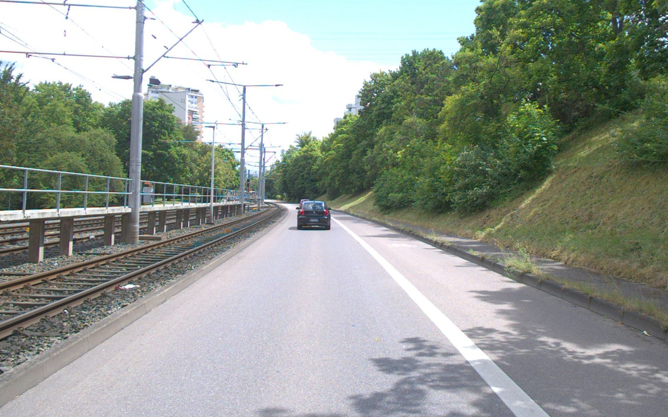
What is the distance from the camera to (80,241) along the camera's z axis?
19.9m

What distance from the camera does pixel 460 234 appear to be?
24.0 meters

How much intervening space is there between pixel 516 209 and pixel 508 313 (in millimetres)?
14711

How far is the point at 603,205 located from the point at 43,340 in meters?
13.9

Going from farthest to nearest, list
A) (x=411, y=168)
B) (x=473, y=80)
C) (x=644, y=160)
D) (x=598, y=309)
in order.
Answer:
(x=411, y=168) > (x=473, y=80) > (x=644, y=160) > (x=598, y=309)

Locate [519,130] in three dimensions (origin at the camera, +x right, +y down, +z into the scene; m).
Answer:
(7.24, -2.90, 23.67)

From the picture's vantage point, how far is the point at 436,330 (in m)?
7.32

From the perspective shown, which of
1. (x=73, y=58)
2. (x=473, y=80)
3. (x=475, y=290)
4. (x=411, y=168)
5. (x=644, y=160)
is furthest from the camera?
(x=411, y=168)

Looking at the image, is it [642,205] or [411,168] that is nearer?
[642,205]

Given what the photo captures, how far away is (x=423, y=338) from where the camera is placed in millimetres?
6876

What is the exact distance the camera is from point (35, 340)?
6.66m

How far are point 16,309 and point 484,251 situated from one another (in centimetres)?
1167

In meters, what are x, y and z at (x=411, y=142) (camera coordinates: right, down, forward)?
(5.50, -4.51, 43.43)

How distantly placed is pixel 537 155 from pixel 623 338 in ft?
57.6

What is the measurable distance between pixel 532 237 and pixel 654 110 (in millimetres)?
4585

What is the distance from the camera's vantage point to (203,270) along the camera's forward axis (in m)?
12.1

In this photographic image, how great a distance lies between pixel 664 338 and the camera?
693 centimetres

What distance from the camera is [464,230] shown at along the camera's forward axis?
79.4 ft

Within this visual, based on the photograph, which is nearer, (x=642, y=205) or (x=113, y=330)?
(x=113, y=330)

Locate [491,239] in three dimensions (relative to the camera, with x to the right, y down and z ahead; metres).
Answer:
(5.23, 0.98, 20.15)

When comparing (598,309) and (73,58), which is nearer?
(598,309)

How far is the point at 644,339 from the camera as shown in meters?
6.87

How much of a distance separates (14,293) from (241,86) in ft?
146
